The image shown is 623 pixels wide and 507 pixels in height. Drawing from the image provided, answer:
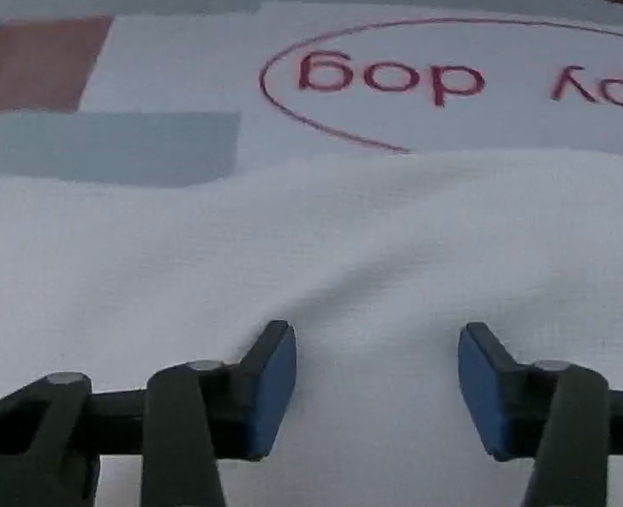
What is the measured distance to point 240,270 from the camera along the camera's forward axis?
7.26 inches

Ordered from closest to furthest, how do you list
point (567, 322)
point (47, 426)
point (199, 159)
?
point (47, 426)
point (567, 322)
point (199, 159)

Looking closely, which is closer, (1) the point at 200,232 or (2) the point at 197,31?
(1) the point at 200,232

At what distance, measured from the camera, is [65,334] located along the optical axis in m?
0.180

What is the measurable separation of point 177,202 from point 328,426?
86mm

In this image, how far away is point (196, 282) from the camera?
0.607 ft

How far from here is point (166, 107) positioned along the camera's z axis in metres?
0.258

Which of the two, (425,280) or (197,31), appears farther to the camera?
(197,31)

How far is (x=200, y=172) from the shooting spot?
24.0cm

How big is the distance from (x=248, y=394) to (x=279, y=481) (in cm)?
5.9

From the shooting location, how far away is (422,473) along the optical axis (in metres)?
0.157

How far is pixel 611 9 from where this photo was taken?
30.1 cm

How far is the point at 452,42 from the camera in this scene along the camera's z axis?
28.1 cm

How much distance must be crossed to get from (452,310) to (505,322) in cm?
1.5

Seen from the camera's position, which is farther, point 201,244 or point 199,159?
point 199,159

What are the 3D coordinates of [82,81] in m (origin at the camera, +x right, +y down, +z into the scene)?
(-0.104, -0.075, 0.267)

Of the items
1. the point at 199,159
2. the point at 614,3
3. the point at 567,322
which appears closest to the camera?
the point at 567,322

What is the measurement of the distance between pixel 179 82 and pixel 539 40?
0.560 ft

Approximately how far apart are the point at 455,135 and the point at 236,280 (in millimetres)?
117

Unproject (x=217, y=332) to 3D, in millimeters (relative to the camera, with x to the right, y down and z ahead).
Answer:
(-26, 22, 176)

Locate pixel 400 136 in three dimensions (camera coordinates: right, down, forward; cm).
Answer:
(3.5, -4.6, 25.0)

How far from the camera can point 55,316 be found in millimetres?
183

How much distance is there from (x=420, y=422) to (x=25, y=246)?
0.135m
